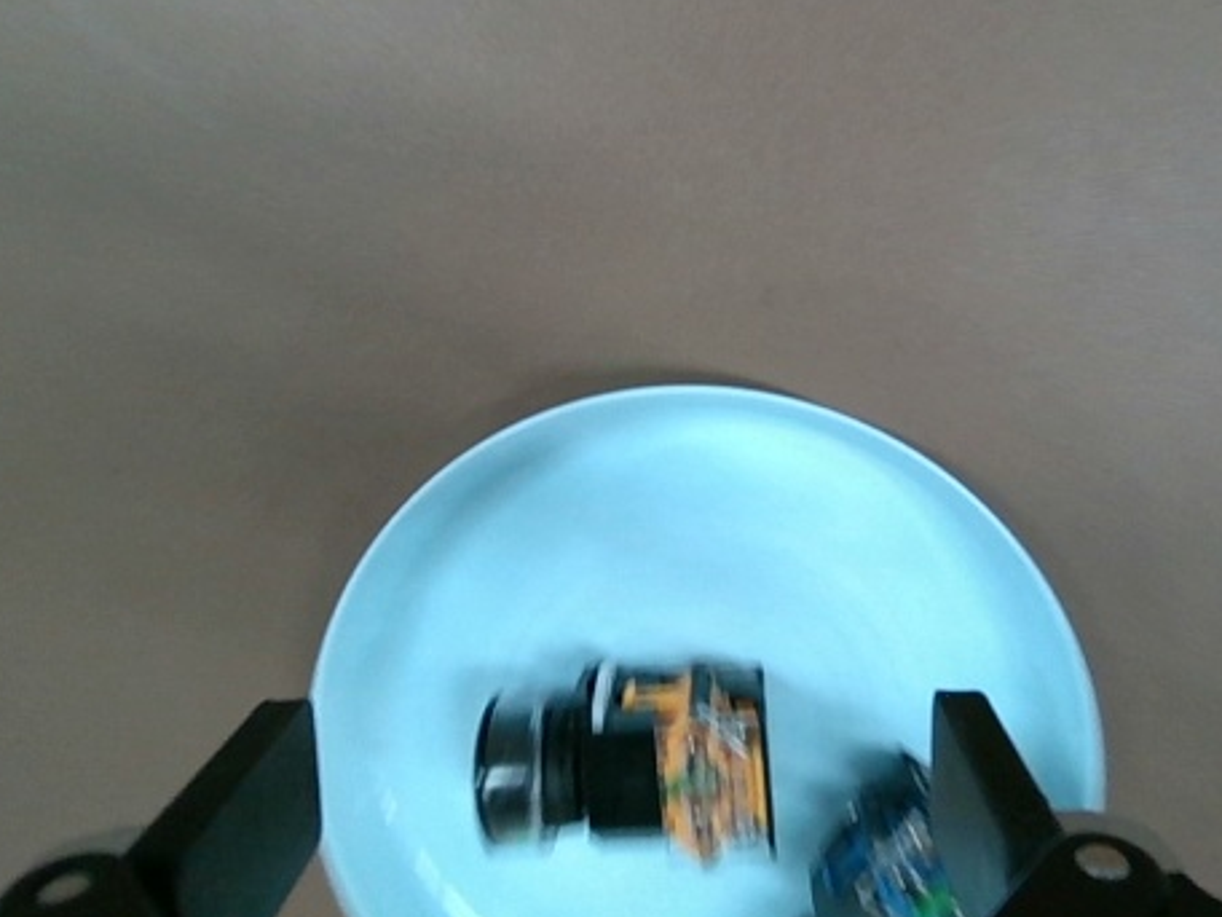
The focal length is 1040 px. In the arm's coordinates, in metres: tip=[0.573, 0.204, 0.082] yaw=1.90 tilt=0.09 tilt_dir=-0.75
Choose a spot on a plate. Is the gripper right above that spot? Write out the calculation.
Plate: at (690, 526)
Spot straight below the gripper: (683, 533)
Gap right in the picture ≈ 0.002 m
Gap up in the picture ≈ 0.003 m
Picture right, in the arm's axes = (cos(yaw), sin(yaw)) = (cos(1.90), sin(1.90)) = (-0.323, 0.946)
Picture up, in the arm's axes = (-sin(yaw), cos(yaw)) = (-0.946, -0.323)
Move = gap right × picture right + gap up × picture up = 0.002 × (-0.323, 0.946) + 0.003 × (-0.946, -0.323) = (-0.003, 0.001) m
Target = tip + move = (0.573, 0.204) + (-0.003, 0.001) = (0.570, 0.205) m
Length of the move = √((-0.003)² + 0.001²) = 0.003 m
Lined up (within 0.02 m)? 0.003 < 0.02, so yes
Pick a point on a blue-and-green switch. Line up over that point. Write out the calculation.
Blue-and-green switch: at (883, 864)
Spot straight below the gripper: (683, 533)
Gap right in the picture ≈ 0.046 m
Gap up in the picture ≈ -0.069 m
Picture right, in the arm's axes = (cos(yaw), sin(yaw)) = (cos(1.90), sin(1.90)) = (-0.323, 0.946)
Picture up, in the arm's axes = (-sin(yaw), cos(yaw)) = (-0.946, -0.323)
Move = gap right × picture right + gap up × picture up = 0.046 × (-0.323, 0.946) + (-0.069) × (-0.946, -0.323) = (0.050, 0.066) m
Target = tip + move = (0.573, 0.204) + (0.050, 0.066) = (0.623, 0.270) m
Length of the move = √(0.050² + 0.066²) = 0.083 m
Already lined up (within 0.02 m)? 0.083 ≥ 0.02, so no
